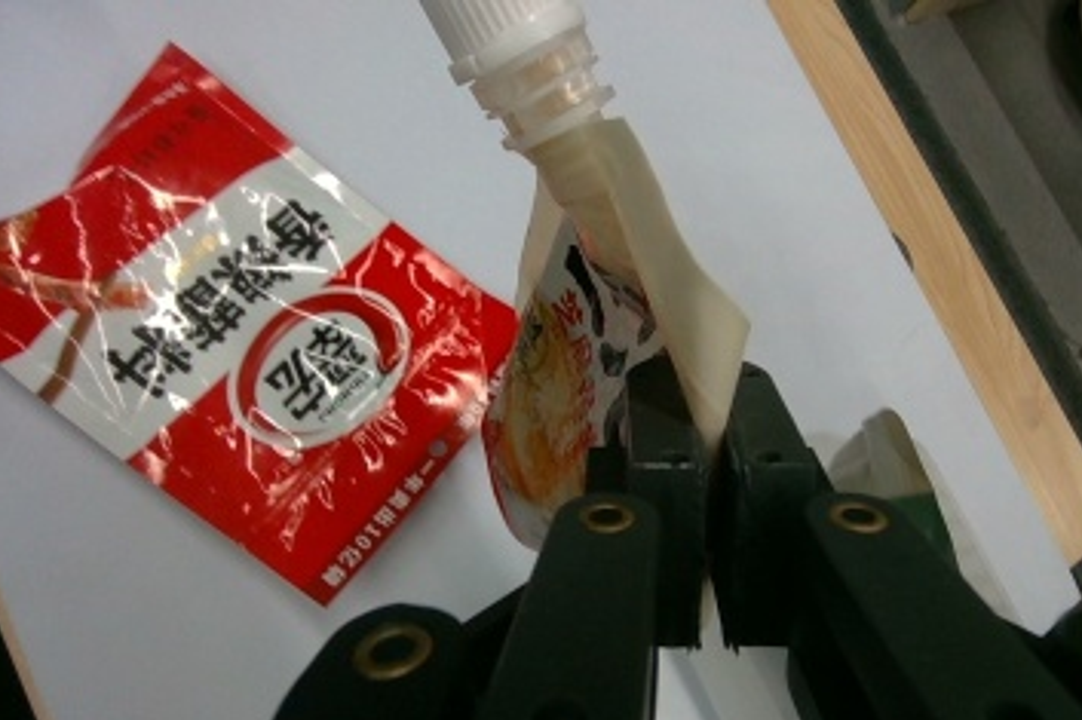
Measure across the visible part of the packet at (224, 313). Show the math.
Actual size ≈ 19.0 cm
Edge pixels: (68, 190), (433, 479)
Size in pixels = √((433 - 68)² + (479 - 190)²) = 466 px
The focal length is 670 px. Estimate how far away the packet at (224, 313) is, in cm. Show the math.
Depth = focal length × actual size / size in pixels = 670 × 19.0 / 466 = 27.3 cm
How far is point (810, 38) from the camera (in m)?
0.497
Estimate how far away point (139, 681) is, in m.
0.257
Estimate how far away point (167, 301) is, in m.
0.283
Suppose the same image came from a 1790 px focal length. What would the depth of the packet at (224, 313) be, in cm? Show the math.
Depth = focal length × actual size / size in pixels = 1790 × 19.0 / 466 = 73.0 cm
